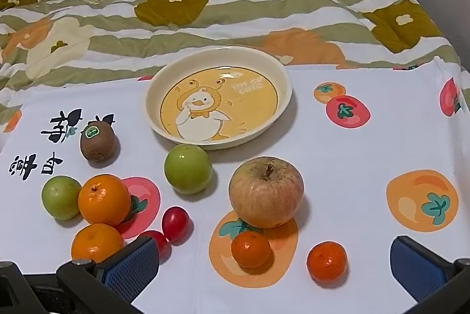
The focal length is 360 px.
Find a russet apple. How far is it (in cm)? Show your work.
Position in the image: (266, 186)
Endpoints: (228, 192), (303, 192)
Apparent size = 303 - 228 = 75 px
Physical size: about 7.2 cm
Distance from the camera = focal length * physical size / apparent size = 360 * 7.2 / 75 = 34.6 cm
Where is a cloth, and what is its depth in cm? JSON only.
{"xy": [320, 4], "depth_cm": 95.1}
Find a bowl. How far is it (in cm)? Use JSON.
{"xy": [215, 98], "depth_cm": 50.1}
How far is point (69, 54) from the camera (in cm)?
92.2
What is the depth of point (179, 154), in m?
0.382
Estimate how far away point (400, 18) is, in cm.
93.4
